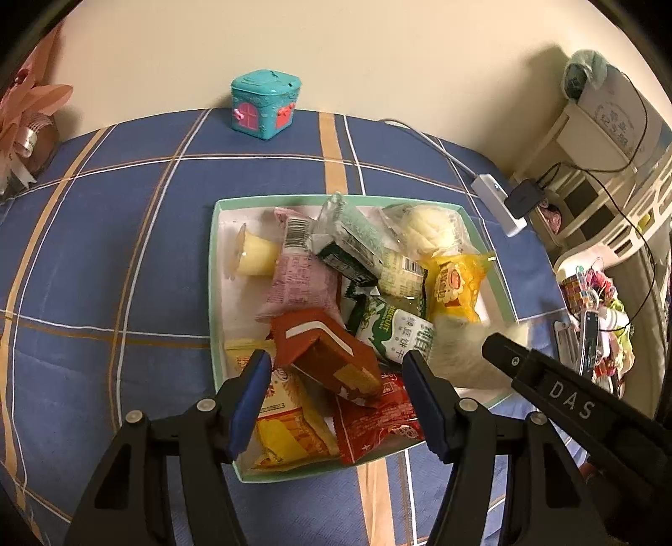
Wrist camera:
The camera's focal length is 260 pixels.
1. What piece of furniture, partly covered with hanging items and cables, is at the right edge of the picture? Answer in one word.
Chair
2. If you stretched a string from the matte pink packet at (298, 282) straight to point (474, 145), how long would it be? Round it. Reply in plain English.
Point (474, 145) lies at a distance from the matte pink packet at (298, 282) of about 0.55m.
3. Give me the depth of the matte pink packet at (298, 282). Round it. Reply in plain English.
Seen from the camera, the matte pink packet at (298, 282) lies at a depth of 0.17m.
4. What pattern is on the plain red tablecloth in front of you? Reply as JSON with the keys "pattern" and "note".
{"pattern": "plaid", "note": "The tablecloth is not plain red; it is blue with white and tan lines."}
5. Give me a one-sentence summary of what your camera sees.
A tray filled with colourful packaged snacks sits on a blue plaid tablecloth, with black gripper jaws reaching in from below and a small teal house-shaped tin and a white power strip nearby.
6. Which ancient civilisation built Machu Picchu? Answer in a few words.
The Inca
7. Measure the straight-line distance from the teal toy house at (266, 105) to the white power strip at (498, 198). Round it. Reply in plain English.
The segment joining the teal toy house at (266, 105) and the white power strip at (498, 198) has a length of 0.38m.
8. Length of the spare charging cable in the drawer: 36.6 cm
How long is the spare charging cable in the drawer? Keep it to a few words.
36.6 cm
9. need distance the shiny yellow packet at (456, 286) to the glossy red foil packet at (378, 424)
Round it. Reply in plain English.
Taking depth into account, the shiny yellow packet at (456, 286) and the glossy red foil packet at (378, 424) are 0.13m apart.
